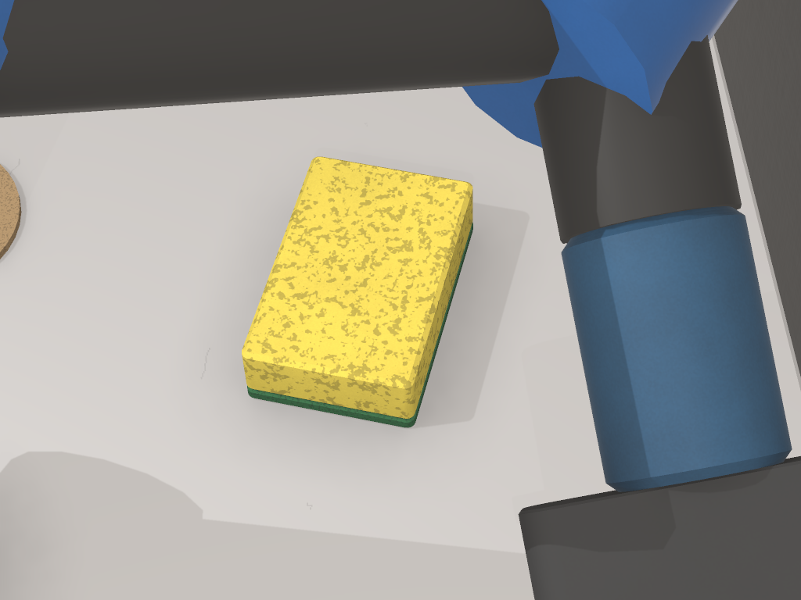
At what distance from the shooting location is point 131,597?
82.8 cm

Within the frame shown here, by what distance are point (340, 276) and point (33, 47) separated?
1.300ft

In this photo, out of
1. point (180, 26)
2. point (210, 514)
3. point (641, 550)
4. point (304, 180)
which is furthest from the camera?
point (304, 180)

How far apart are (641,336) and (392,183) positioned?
0.360 metres

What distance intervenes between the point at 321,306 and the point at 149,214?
11.8cm

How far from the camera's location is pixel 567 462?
33.81 inches

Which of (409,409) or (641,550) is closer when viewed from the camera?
(641,550)

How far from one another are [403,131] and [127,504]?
0.756 ft

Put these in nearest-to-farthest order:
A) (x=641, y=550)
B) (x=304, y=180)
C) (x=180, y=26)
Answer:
(x=180, y=26)
(x=641, y=550)
(x=304, y=180)

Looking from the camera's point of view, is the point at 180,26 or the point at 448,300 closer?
the point at 180,26

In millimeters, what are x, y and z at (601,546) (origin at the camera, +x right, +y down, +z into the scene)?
(54, 67, 565)

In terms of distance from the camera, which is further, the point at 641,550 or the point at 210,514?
the point at 210,514

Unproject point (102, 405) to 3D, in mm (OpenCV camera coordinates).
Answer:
(-126, 45, 883)

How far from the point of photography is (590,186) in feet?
1.866

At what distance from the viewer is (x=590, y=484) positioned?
33.54 inches

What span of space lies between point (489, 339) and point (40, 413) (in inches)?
7.64

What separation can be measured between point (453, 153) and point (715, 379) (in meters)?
0.417

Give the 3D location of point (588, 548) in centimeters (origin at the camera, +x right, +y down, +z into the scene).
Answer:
(5.1, 6.8, 56.6)

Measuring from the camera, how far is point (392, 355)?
85.5 cm

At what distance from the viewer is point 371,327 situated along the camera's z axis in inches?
34.01

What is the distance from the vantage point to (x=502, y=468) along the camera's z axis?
2.815ft

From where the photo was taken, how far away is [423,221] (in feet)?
2.943

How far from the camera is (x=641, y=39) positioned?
0.552 m
